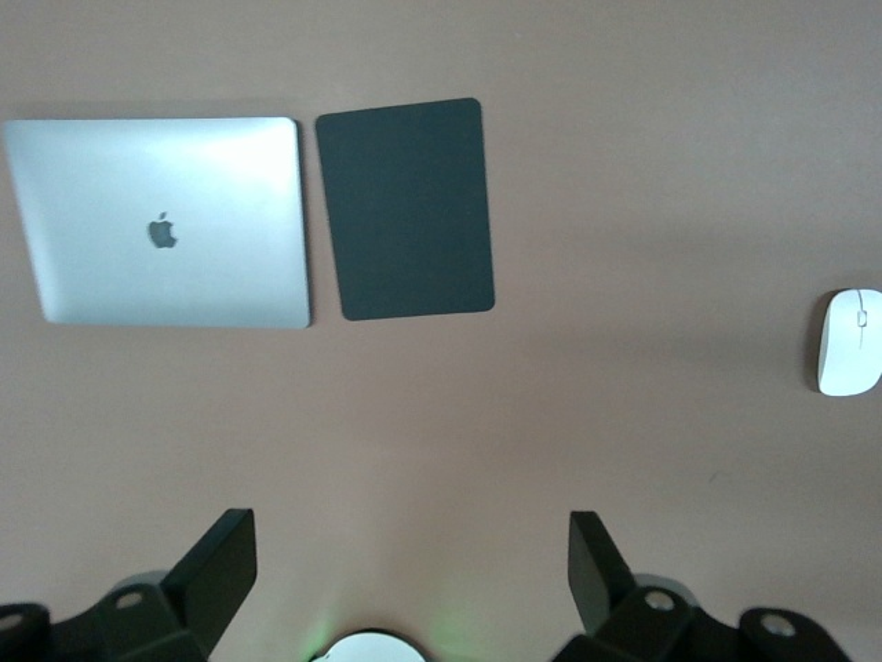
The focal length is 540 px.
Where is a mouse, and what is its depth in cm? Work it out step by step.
Pixel: (846, 344)
Endpoints: (849, 288), (849, 395)
Size in the image = 395 − 288 = 107 px
Physical size ≈ 11.2 cm
Distance = focal length × physical size / size in the image = 540 × 11.2 / 107 = 56.5 cm
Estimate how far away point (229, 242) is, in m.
0.553
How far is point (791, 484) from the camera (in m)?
0.597
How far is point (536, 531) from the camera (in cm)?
63.7
